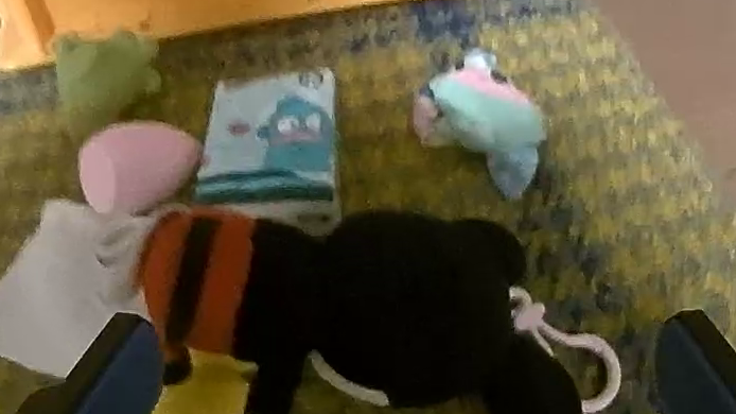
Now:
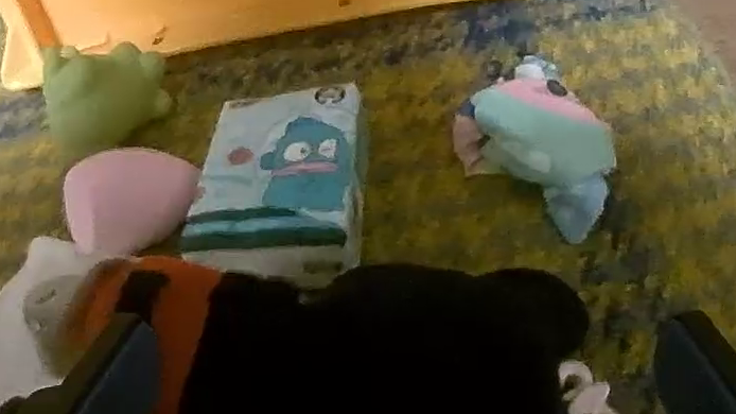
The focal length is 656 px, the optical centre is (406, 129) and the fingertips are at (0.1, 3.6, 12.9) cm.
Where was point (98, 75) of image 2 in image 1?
[104, 58]
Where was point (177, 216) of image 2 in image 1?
[184, 178]
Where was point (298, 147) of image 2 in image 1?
[288, 120]
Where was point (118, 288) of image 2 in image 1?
[182, 232]
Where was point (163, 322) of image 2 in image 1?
[219, 259]
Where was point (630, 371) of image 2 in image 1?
[560, 297]
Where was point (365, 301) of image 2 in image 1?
[375, 242]
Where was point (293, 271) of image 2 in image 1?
[293, 220]
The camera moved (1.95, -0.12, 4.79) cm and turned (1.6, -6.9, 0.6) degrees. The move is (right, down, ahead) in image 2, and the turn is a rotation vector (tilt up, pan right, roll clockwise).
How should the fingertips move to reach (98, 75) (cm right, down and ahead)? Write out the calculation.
Same point in image 1: (104, 58)
Lens distortion: large, but it has little effect on this depth
Without the rotation = (104, 58) rotated by (-1.6, 6.9, -0.6) degrees = (195, 82)
Parallax in x = 195 - 98 = 97 px
Pixels from centre = 195 - 406 = -211 px
Depth = (focal length * move right - pixels from centre * move ahead) / parallax = (656 * 1.95 - (-211) * 4.79) / 97 = (1279.2 - (-1010.69)) / 97 = 2289.89 / 97 = 23.6 cm
Right of the camera ≈ -12.1 cm
Down from the camera ≈ -2.1 cm
Offset = (right, down, depth) - fingertips = (-12.1, -2.1, 23.6) - (0.1, 3.6, 12.9) = (-12.2, -5.7, 10.7) cm
Would the fingertips close on that exact spot? no
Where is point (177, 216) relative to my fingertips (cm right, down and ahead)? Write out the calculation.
Same point in image 1: (184, 178)
Lens distortion: small
Without the rotation = (184, 178) rotated by (-1.6, 6.9, -0.6) degrees = (269, 196)
Parallax in x = 269 - 177 = 92 px
Pixels from centre = 269 - 406 = -137 px
Depth = (focal length * move right - pixels from centre * move ahead) / parallax = (656 * 1.95 - (-137) * 4.79) / 92 = (1279.2 - (-656.23)) / 92 = 1935.43 / 92 = 21.0 cm
Right of the camera ≈ -7.7 cm
Down from the camera ≈ 2.9 cm
Offset = (right, down, depth) - fingertips = (-7.7, 2.9, 21.0) - (0.1, 3.6, 12.9) = (-7.8, -0.7, 8.1) cm
Would the fingertips close on that exact spot? no
